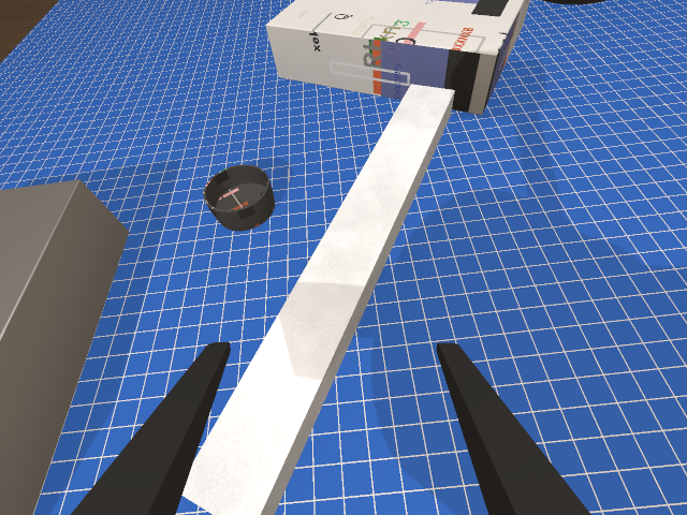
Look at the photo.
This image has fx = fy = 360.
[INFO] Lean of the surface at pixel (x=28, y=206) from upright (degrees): 90 deg
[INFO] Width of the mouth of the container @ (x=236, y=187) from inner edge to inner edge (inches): 1.4in
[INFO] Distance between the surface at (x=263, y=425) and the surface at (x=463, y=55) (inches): 9.4in
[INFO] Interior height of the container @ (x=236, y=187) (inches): 0.5in
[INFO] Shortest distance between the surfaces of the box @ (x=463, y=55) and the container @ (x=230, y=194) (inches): 4.6in
